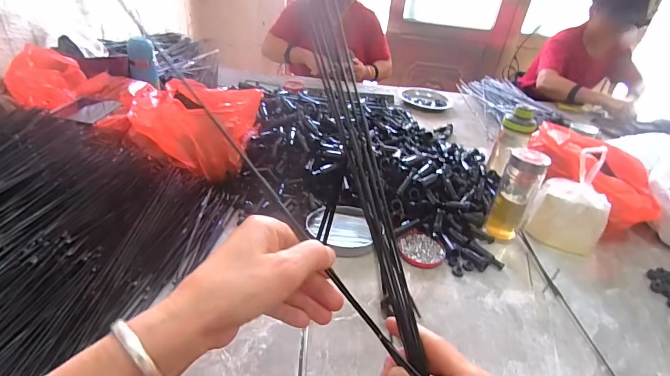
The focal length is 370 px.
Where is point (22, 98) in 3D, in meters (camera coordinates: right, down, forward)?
(-0.589, -0.168, 0.692)

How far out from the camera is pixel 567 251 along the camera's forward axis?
70.0cm

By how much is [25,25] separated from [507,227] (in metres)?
1.109

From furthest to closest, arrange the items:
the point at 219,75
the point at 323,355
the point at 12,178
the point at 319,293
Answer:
the point at 219,75, the point at 12,178, the point at 323,355, the point at 319,293

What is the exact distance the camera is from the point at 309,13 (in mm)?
1425

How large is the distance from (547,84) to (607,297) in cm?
100.2

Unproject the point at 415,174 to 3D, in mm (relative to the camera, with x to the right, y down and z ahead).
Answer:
(164, -27, 749)

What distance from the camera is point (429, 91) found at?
131.5 cm

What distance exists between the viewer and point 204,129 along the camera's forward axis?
0.667 m

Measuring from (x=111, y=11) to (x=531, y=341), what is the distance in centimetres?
131.2

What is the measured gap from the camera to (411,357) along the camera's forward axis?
0.294 metres

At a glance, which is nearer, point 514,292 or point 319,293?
point 319,293

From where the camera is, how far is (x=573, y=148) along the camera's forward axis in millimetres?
725

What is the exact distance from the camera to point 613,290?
62.4cm

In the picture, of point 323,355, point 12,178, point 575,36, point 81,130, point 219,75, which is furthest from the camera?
point 575,36

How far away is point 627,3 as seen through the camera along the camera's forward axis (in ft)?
4.196

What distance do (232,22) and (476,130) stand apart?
1.352 m

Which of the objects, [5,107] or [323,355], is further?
[5,107]

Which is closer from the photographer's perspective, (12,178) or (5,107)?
(12,178)

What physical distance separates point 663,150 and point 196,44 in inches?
61.36

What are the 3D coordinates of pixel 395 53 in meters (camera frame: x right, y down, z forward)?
(0.337, -0.752, 2.053)

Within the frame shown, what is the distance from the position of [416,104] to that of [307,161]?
673mm

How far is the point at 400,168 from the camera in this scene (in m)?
0.753
